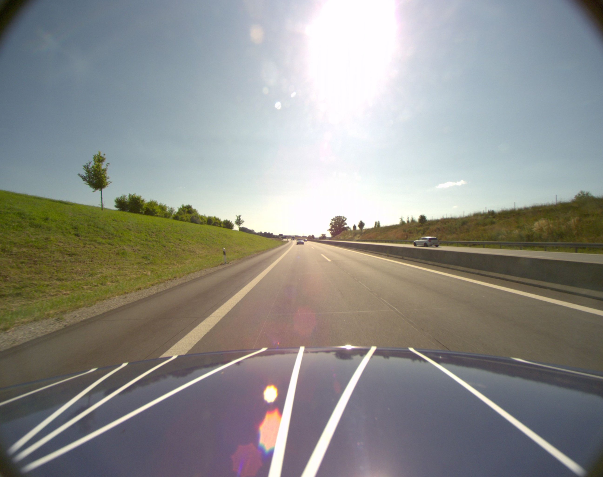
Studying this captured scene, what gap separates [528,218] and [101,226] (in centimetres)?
4370

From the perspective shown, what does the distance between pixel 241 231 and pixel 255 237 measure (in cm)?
388

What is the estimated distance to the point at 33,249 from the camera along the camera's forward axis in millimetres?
8749

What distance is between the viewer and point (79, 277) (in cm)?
885

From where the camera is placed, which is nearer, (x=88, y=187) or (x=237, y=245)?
(x=88, y=187)

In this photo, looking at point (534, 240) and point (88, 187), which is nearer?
point (88, 187)

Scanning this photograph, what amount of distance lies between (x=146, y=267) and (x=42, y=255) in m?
4.08

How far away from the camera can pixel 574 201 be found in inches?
958

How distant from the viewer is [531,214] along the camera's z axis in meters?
27.5

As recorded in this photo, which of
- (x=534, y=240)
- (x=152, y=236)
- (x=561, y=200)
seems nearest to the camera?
(x=152, y=236)

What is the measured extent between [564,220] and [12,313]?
3903 cm

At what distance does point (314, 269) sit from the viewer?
437 inches

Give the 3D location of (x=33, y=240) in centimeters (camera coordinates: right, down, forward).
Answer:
(-1155, 1, 909)

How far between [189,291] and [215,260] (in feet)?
39.3

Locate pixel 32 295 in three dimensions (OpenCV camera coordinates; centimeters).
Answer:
(-880, 176, 689)

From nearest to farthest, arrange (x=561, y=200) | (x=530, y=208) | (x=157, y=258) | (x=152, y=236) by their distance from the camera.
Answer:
(x=157, y=258) < (x=152, y=236) < (x=561, y=200) < (x=530, y=208)

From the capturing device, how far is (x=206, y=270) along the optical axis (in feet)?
41.1

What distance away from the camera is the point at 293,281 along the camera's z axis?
319 inches

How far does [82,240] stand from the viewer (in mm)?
11027

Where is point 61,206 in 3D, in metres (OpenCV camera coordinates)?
(-17.07, -2.42, 14.96)

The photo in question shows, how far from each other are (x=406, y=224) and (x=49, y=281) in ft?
216

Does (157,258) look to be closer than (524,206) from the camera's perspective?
Yes

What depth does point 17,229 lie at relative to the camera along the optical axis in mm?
9123
